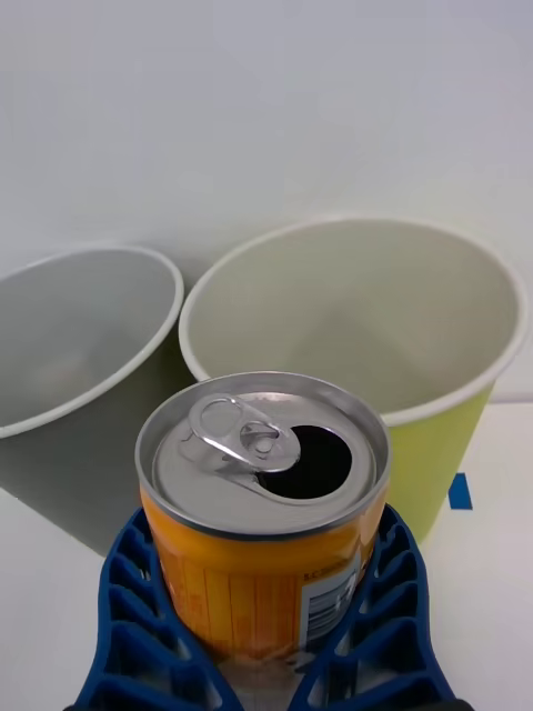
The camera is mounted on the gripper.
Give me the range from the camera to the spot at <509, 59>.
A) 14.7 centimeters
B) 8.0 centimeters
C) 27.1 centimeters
C
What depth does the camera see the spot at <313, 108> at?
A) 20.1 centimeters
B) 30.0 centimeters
B
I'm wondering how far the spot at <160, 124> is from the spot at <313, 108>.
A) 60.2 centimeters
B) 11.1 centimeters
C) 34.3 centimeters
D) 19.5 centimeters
B
